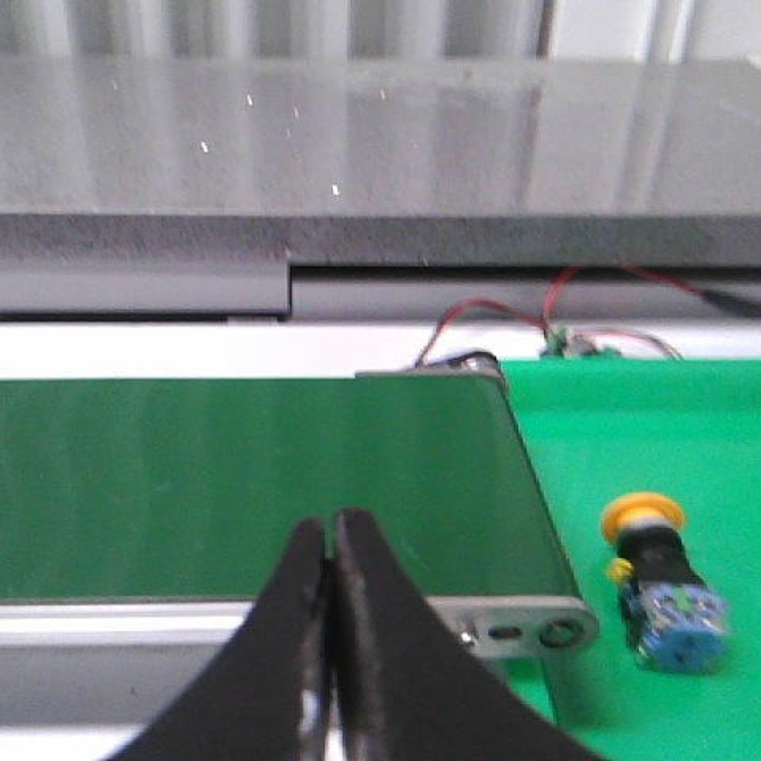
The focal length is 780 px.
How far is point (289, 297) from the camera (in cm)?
59.5
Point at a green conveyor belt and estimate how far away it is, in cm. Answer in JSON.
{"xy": [157, 484], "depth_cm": 33.2}
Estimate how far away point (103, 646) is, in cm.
28.3
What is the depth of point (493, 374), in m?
0.41
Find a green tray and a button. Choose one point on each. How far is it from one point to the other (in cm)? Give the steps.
Green tray: at (742, 460), depth ≈ 45.3 cm
Button: at (658, 579), depth ≈ 33.5 cm
Offset in the image plane ≈ 10.4 cm
Depth offset = 45.3 - 33.5 = 11.8 cm
Total distance = √(offset in the image plane² + depth offset²) = √(10.4² + 11.8²) = 15.7 cm
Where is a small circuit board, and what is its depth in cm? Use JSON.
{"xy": [558, 341], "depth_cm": 55.4}
